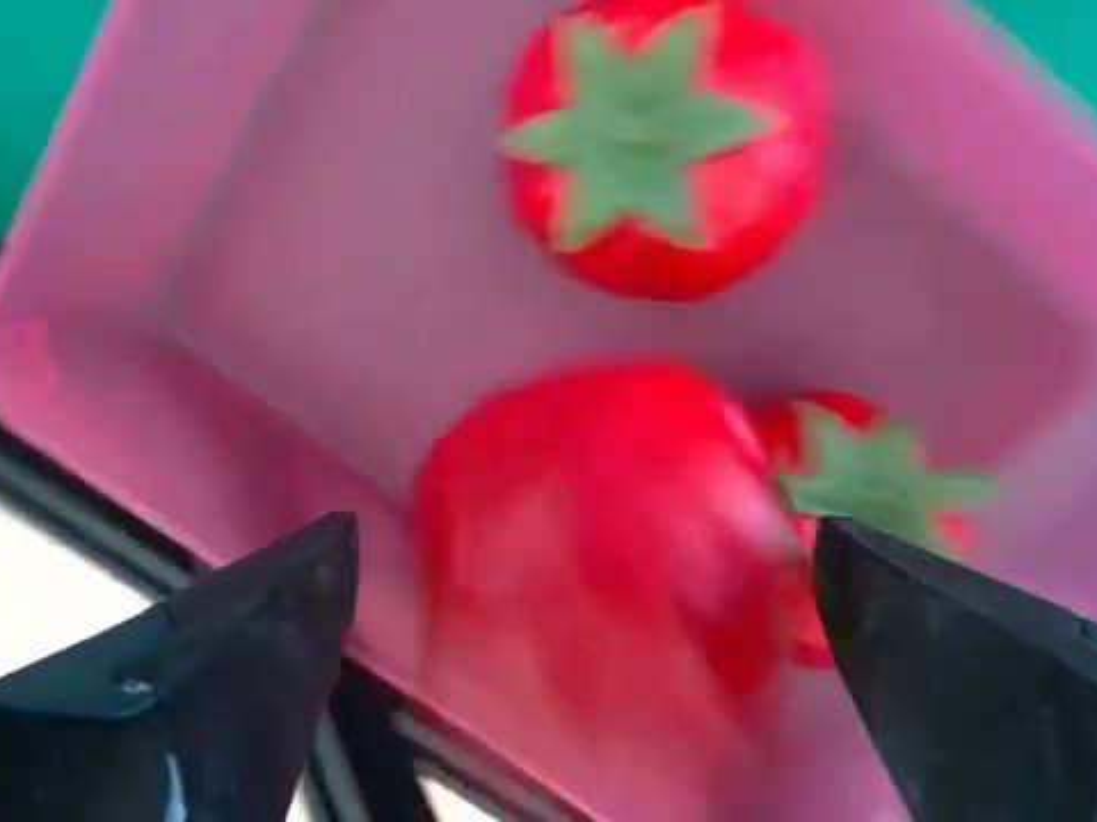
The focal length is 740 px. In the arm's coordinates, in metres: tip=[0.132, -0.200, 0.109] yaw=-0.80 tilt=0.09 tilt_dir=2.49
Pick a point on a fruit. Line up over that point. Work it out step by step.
Fruit: pixel (666, 92)
Going straight down, the gripper lands at: (565, 338)
Gap right in the image ~ 0.018 m
Gap up in the image ~ 0.066 m
Image right, in the arm's axes = (cos(yaw), sin(yaw)) = (cos(-0.80), sin(-0.80)) = (0.697, -0.717)
Image up, in the arm's axes = (-sin(yaw), cos(yaw)) = (0.717, 0.697)
Move = gap right * image right + gap up * image up = 0.018 * (0.697, -0.717) + 0.066 * (0.717, 0.697) = (0.060, 0.033) m
Target = tip + move = (0.132, -0.200) + (0.060, 0.033) = (0.192, -0.167) m
Distance to move = sqrt(0.060**2 + 0.033**2) = 0.068 m
Lined up to begin with (within 0.02 m)? 0.068 >= 0.02, so no
